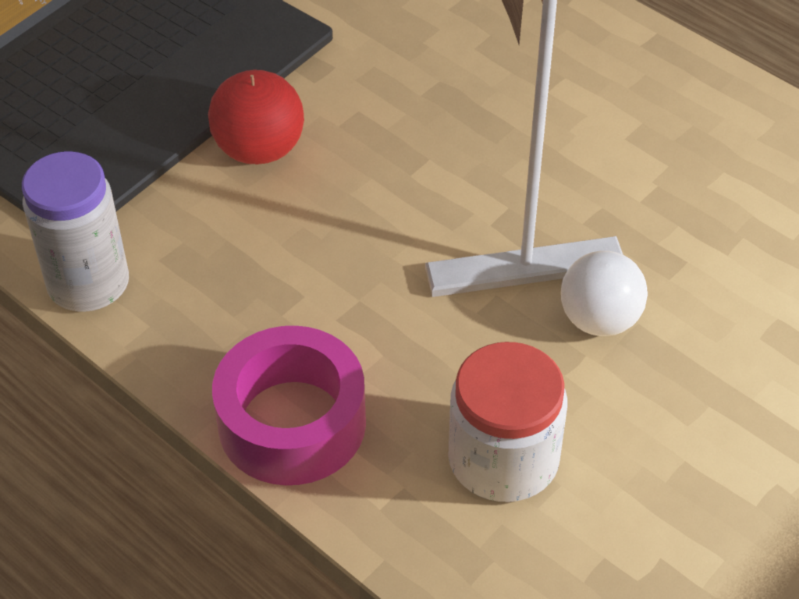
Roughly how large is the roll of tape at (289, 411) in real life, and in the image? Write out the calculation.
Actual size ≈ 12.0 cm
Opposite edges: (284, 326), (294, 484)
Size in pixels = √((294 − 284)² + (484 − 326)²) = 158 px
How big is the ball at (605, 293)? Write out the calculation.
Actual size ≈ 6.5 cm
Opposite edges: (561, 293), (647, 293)
Size in pixels = 647 − 561 = 86 px
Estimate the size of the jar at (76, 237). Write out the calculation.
Actual size ≈ 13.1 cm
Opposite edges: (55, 153), (94, 309)
Size in pixels = √((94 − 55)² + (309 − 153)²) = 161 px
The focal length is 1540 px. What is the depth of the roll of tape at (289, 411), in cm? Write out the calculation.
Distance from the camera = focal length × actual size ÷ size in pixels = 1540 × 12.0 ÷ 158 = 117.0 cm
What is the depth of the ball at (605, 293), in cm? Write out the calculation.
Distance from the camera = focal length × actual size ÷ size in pixels = 1540 × 6.5 ÷ 86 = 116.4 cm
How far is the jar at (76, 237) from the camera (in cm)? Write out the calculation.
Distance from the camera = focal length × actual size ÷ size in pixels = 1540 × 13.1 ÷ 161 = 125.3 cm
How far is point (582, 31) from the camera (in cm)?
144.4
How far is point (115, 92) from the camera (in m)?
1.375
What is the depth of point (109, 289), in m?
1.219
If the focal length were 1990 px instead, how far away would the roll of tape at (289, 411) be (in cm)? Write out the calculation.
Distance from the camera = focal length × actual size ÷ size in pixels = 1990 × 12.0 ÷ 158 = 151.1 cm
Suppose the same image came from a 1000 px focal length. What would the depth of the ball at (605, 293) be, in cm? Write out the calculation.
Distance from the camera = focal length × actual size ÷ size in pixels = 1000 × 6.5 ÷ 86 = 75.6 cm
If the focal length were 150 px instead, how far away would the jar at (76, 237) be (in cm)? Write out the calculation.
Distance from the camera = focal length × actual size ÷ size in pixels = 150 × 13.1 ÷ 161 = 12.2 cm
